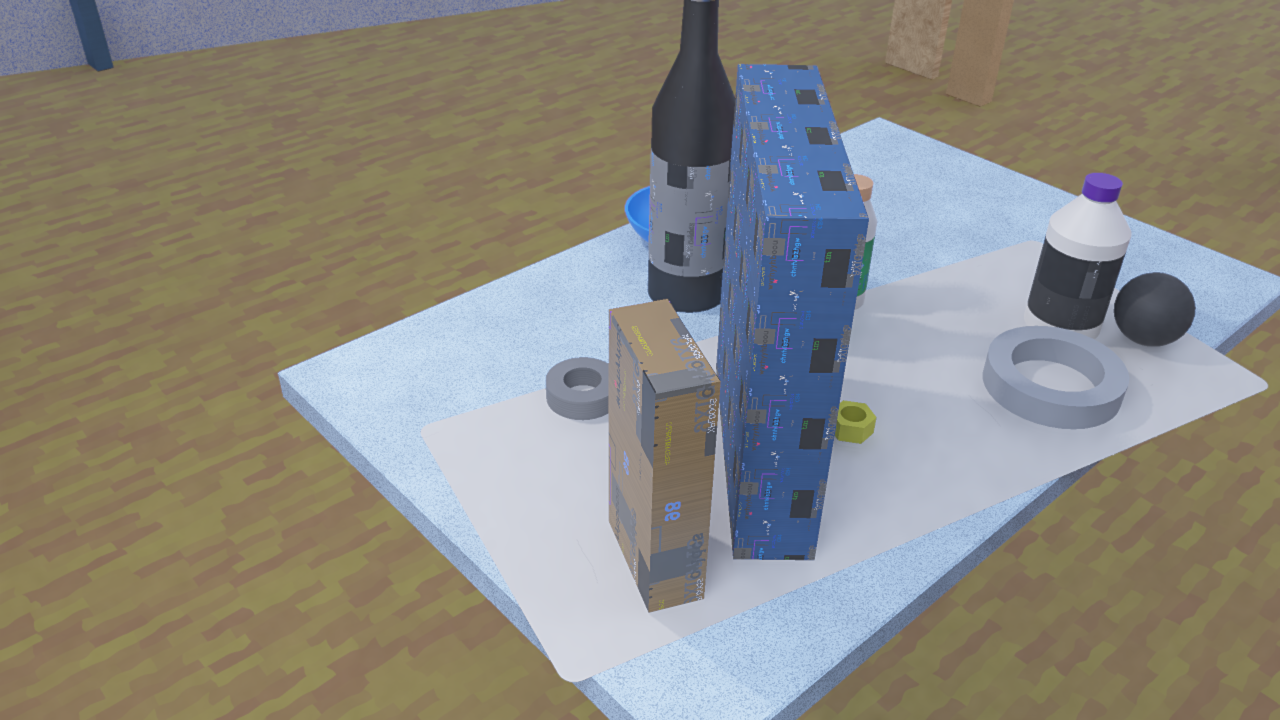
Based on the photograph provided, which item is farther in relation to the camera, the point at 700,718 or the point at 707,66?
the point at 707,66

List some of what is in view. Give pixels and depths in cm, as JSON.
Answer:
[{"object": "bottle", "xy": [1080, 260], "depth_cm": 94.3}, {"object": "box", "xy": [785, 307], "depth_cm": 64.4}]

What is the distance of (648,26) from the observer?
13.289 feet

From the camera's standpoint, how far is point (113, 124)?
3.286m

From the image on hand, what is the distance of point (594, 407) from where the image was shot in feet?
2.909

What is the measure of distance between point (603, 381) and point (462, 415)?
0.390 feet

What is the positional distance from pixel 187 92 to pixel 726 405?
3176mm

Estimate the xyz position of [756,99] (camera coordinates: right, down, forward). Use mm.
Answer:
(79, -176, 739)

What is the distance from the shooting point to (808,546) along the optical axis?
76.2 cm

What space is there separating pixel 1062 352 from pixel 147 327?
208.3 cm

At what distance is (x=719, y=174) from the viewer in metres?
0.945

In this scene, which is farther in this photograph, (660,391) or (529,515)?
(529,515)

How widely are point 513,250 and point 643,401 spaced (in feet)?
6.984

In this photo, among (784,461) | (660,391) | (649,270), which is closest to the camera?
(660,391)

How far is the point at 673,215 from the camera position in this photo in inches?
38.02

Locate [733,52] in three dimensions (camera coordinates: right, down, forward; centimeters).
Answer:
(33.0, -108.5, 385.1)

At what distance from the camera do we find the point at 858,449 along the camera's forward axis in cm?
86.9

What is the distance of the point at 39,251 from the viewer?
8.820 feet
